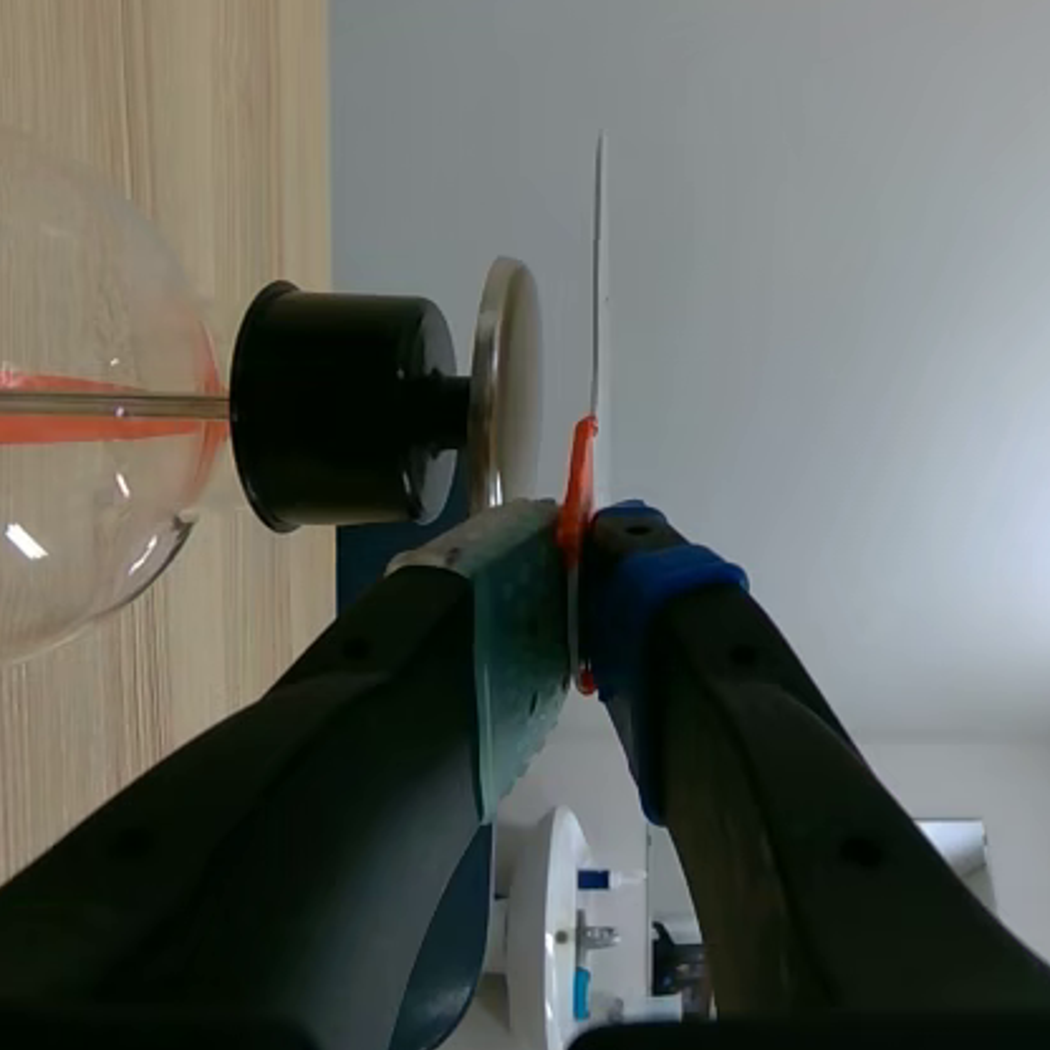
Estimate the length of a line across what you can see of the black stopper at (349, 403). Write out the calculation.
Physical size ≈ 3.5 cm
Edge pixels: (349, 296), (349, 523)
Size in pixels = 523 - 296 = 227 px
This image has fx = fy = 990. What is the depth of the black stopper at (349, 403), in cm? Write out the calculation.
Distance from the camera = focal length × physical size / size in pixels = 990 × 3.5 / 227 = 15.3 cm
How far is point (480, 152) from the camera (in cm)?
114.7
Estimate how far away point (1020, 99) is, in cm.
111.2
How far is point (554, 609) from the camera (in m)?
0.121
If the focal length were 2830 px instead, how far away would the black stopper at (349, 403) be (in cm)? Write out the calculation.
Distance from the camera = focal length × physical size / size in pixels = 2830 × 3.5 / 227 = 43.6 cm
